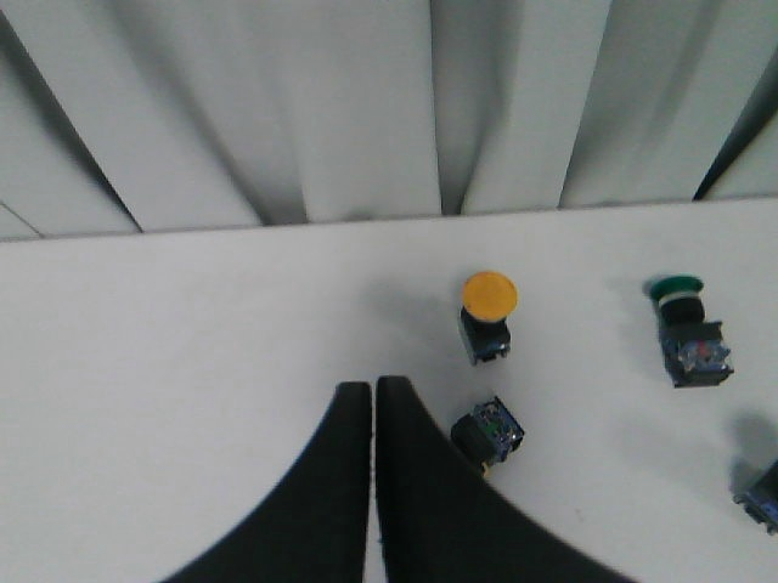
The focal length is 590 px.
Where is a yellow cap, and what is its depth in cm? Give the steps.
Location: (490, 296)
Opposite edges: (470, 277), (507, 314)
Span in pixels = √((507 − 470)² + (314 − 277)²) = 52 px
True span ≈ 3.7 cm
Depth = focal length × true span ÷ span in pixels = 590 × 3.7 ÷ 52 = 42.0 cm
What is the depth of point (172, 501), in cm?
43.5
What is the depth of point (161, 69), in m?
0.40
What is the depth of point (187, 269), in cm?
54.5
